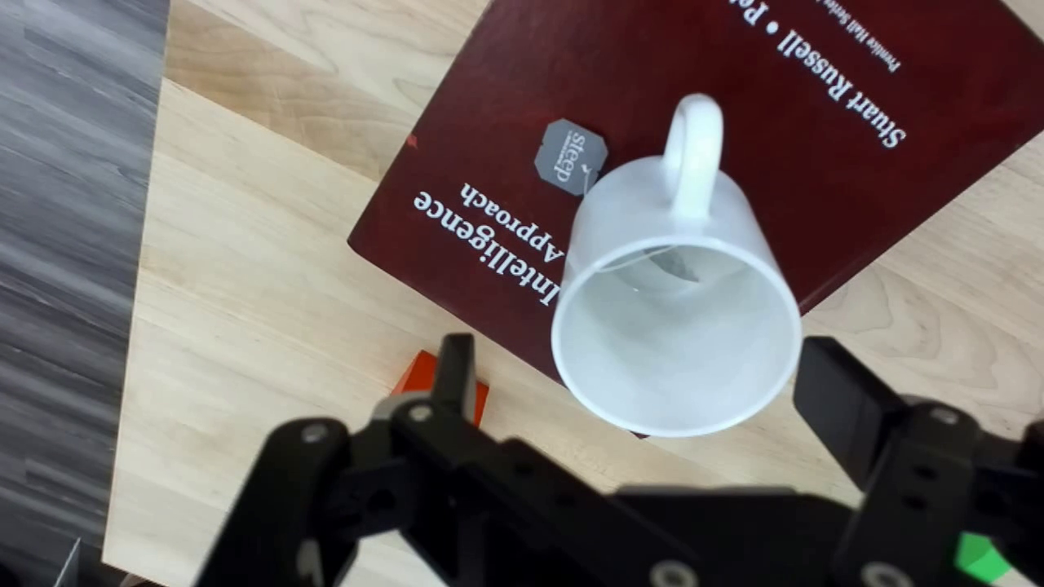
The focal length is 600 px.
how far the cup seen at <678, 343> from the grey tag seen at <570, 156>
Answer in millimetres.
91 millimetres
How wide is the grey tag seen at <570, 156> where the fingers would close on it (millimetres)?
27 millimetres
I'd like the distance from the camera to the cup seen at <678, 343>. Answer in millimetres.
243 millimetres
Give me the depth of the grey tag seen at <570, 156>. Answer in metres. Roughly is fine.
0.25 metres
